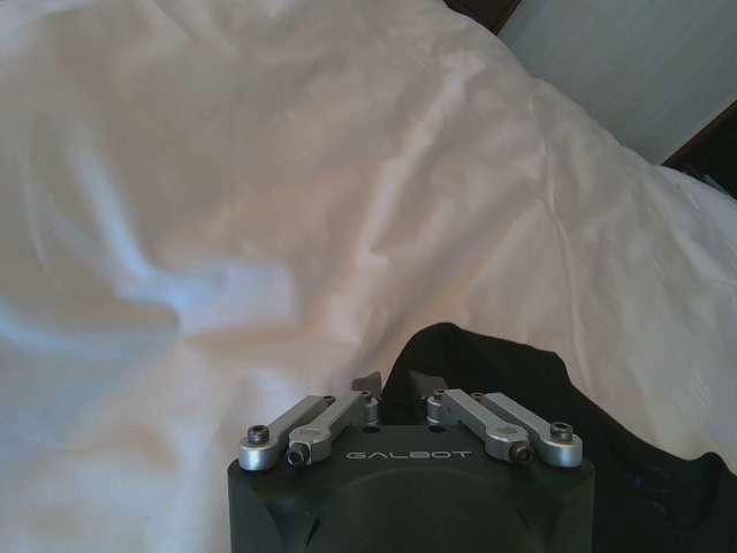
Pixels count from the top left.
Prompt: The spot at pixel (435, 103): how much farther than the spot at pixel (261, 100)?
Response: 9.1 in

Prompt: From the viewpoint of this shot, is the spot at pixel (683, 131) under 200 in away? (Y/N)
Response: Y

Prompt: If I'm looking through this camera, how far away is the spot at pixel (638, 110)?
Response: 119.9 in

